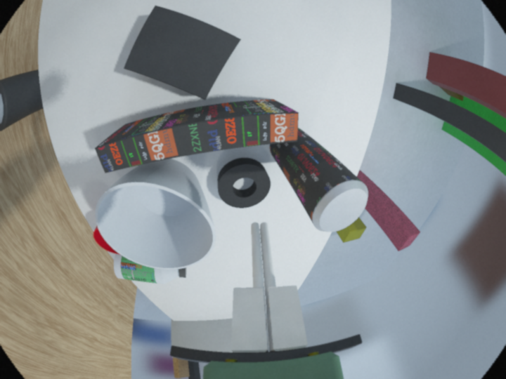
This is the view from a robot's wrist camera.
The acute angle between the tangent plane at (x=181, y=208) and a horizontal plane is 0°.
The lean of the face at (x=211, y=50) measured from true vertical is 90°.
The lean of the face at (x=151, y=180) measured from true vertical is 7°.
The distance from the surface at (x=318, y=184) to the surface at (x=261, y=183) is 118 mm.
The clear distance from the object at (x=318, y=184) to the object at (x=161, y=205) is 84 mm.
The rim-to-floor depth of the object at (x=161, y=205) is 83 mm.
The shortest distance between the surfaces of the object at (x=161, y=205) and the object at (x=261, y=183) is 19 mm.
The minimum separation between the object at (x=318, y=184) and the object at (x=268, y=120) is 13 mm.
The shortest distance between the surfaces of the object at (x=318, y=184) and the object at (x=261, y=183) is 18 mm.
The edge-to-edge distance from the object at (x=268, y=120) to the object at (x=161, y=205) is 10 mm.
